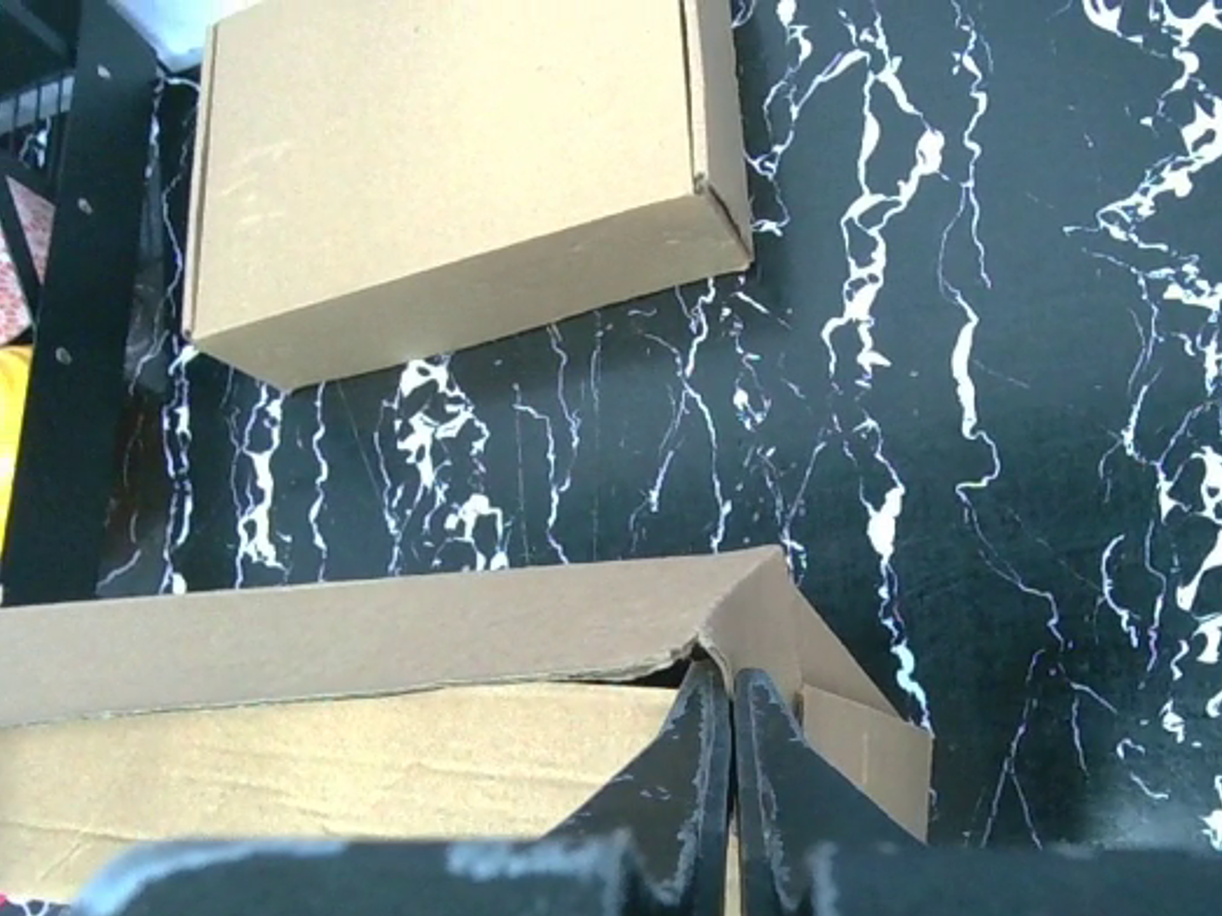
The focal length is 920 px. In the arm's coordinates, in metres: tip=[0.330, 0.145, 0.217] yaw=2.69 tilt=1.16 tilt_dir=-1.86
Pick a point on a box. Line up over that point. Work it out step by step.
Box: pixel (431, 176)
Spot straight below the gripper: (930, 756)
Error right in the image ≈ -0.187 m
Error up in the image ≈ 0.245 m
Image right, in the arm's axes = (cos(yaw), sin(yaw)) = (cos(2.69), sin(2.69)) = (-0.900, 0.436)
Image up, in the arm's axes = (-sin(yaw), cos(yaw)) = (-0.436, -0.900)
Move = error right × image right + error up × image up = -0.187 × (-0.900, 0.436) + 0.245 × (-0.436, -0.900) = (0.061, -0.302) m
Goal = tip + move = (0.330, 0.145) + (0.061, -0.302) = (0.391, -0.157) m
Distance to move = √(0.061² + (-0.302)²) = 0.308 m
Already lined up (within 0.02 m)? 0.308 ≥ 0.02, so no
